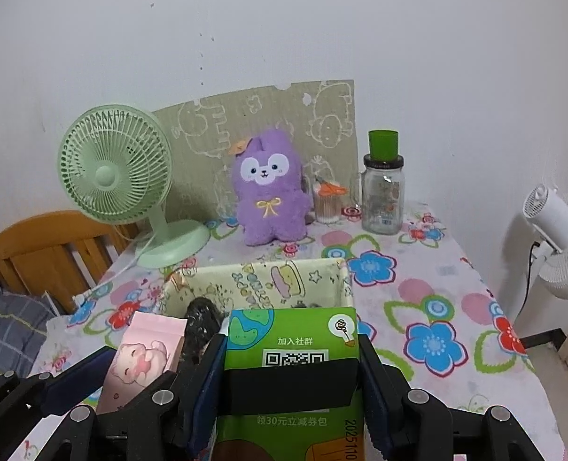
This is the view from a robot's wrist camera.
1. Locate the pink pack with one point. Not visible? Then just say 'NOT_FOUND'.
142,359
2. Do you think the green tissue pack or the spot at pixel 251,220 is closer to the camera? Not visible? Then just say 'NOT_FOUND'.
the green tissue pack
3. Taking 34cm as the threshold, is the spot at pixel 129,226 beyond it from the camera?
yes
